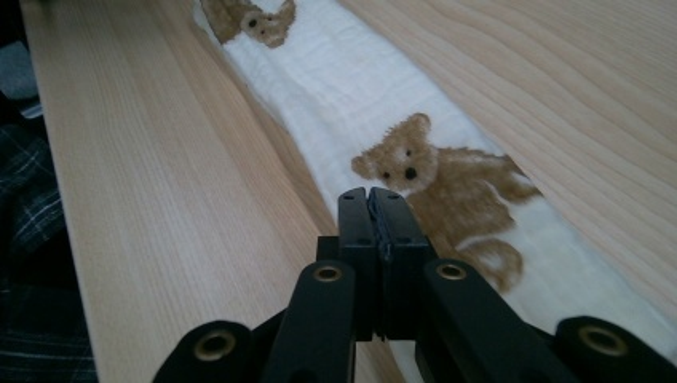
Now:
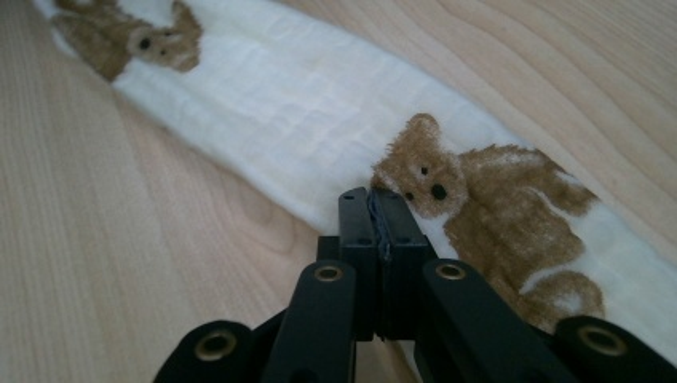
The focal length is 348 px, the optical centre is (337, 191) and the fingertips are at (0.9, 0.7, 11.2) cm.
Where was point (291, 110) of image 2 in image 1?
[331, 90]
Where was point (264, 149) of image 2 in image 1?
[303, 110]
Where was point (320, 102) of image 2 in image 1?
[353, 89]
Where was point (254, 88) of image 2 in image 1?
[314, 69]
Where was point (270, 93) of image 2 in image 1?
[323, 74]
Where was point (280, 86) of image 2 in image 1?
[331, 72]
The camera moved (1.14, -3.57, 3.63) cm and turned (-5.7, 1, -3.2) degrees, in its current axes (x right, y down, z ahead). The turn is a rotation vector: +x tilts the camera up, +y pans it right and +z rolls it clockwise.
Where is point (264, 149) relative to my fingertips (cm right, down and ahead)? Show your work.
In image 1: (303, 110)
Lens distortion: small
With the camera's turn undone = (303, 110) rotated by (5.7, -1, 3.2) degrees = (301, 70)
Disparity in y = 70 - 149 = -79 px
Pixels from centre = 70 - 191 = -121 px
Depth = (focal length · move down - pixels from centre · move ahead) / disparity = (348 · (-3.57) - (-121) · 3.63) / (-79) = (-1242.36 - (-439.23)) / (-79) = -803.13 / (-79) = 10.2 cm
Right of the camera = (x - centre x) · depth / focal length = (264 - 337) · 10.2 / 348 = -2.1 cm
Down from the camera = (y - centre y) · depth / focal length = (149 - 191) · 10.2 / 348 = -1.2 cm
From the fingertips = (right, down, depth) - fingertips = (-2.1, -1.2, 10.2) - (0.9, 0.7, 11.2) = (-3.0, -1.9, -1.0) cm
Between the fingers? no
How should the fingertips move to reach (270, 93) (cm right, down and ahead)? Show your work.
In image 1: (323, 74)
Lens distortion: small
With the camera's turn undone = (323, 74) rotated by (5.7, -1, 3.2) degrees = (324, 33)
Disparity in y = 33 - 93 = -60 px
Pixels from centre = 33 - 191 = -158 px
Depth = (focal length · move down - pixels from centre · move ahead) / disparity = (348 · (-3.57) - (-158) · 3.63) / (-60) = (-1242.36 - (-573.54)) / (-60) = -668.82 / (-60) = 11.1 cm
Right of the camera = (x - centre x) · depth / focal length = (270 - 337) · 11.1 / 348 = -2.1 cm
Down from the camera = (y - centre y) · depth / focal length = (93 - 191) · 11.1 / 348 = -3.1 cm
From the fingertips = (right, down, depth) - fingertips = (-2.1, -3.1, 11.1) - (0.9, 0.7, 11.2) = (-3.0, -3.8, -0.1) cm
Between the fingers? no
